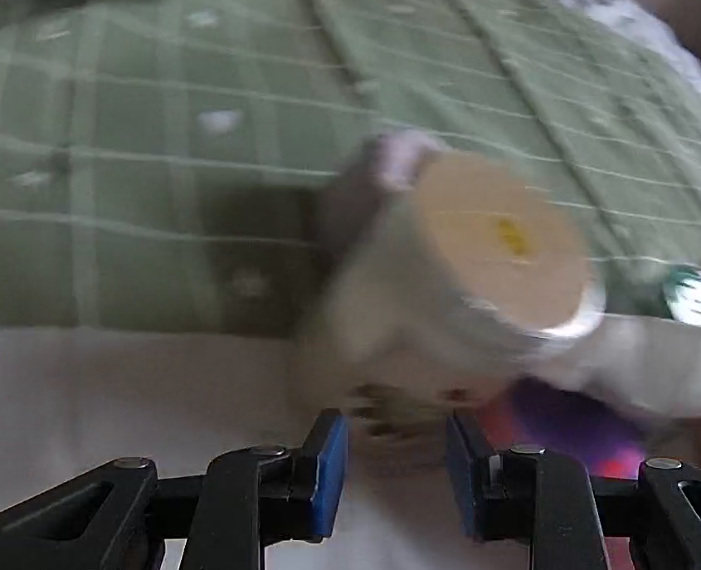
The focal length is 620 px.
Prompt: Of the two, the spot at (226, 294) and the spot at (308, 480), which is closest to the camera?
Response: the spot at (308, 480)

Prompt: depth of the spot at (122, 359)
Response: about 20.9 centimeters

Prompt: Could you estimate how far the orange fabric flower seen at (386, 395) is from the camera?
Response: I can't find the orange fabric flower in this picture.

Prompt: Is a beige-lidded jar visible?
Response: yes

